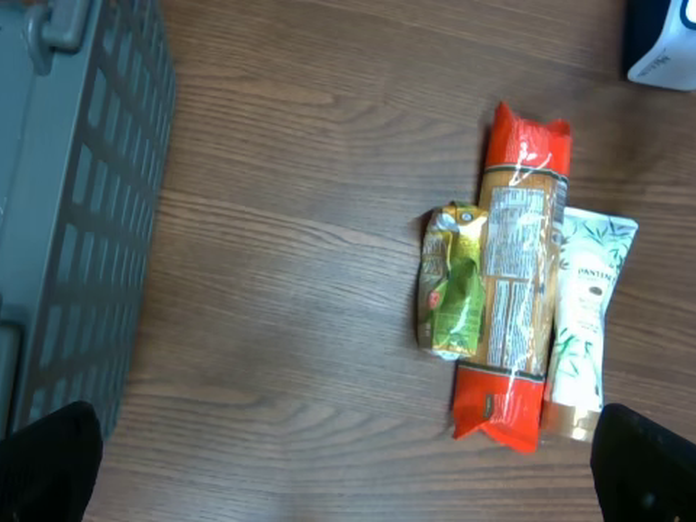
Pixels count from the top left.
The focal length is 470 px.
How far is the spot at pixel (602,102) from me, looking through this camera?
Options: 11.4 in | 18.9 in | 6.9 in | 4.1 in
18.9 in

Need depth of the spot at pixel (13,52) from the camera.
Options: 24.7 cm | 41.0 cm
41.0 cm

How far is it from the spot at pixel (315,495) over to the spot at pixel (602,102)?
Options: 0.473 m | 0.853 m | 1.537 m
0.473 m

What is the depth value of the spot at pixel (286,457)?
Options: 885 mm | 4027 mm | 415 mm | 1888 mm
415 mm

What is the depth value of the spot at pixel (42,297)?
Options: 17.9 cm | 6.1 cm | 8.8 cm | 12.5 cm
17.9 cm

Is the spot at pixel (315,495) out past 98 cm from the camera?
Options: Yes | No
No

